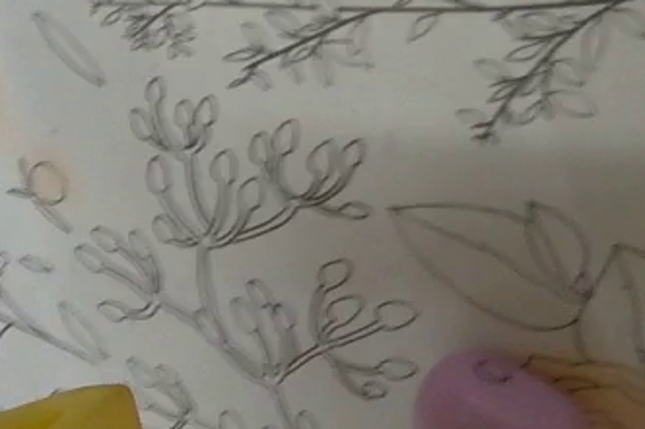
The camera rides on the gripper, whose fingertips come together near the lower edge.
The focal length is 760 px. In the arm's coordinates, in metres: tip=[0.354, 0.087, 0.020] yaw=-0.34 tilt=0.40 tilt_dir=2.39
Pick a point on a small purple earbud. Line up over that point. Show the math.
Small purple earbud: pixel (500, 418)
Where the gripper would land: (421, 395)
Offset right in the image ~ 0.010 m
Offset up in the image ~ 0.001 m
Image right, in the arm's axes = (cos(yaw), sin(yaw)) = (cos(-0.34), sin(-0.34)) = (0.943, -0.333)
Image up, in the arm's axes = (-sin(yaw), cos(yaw)) = (0.333, 0.943)
Move = offset right * image right + offset up * image up = 0.010 * (0.943, -0.333) + 0.001 * (0.333, 0.943) = (0.010, -0.002) m
New position = tip + move = (0.354, 0.087) + (0.010, -0.002) = (0.364, 0.085) m
Distance to move = sqrt(0.010**2 + (-0.002)**2) = 0.010 m
Already lined up (within 0.02 m)? 0.010 < 0.02, so yes
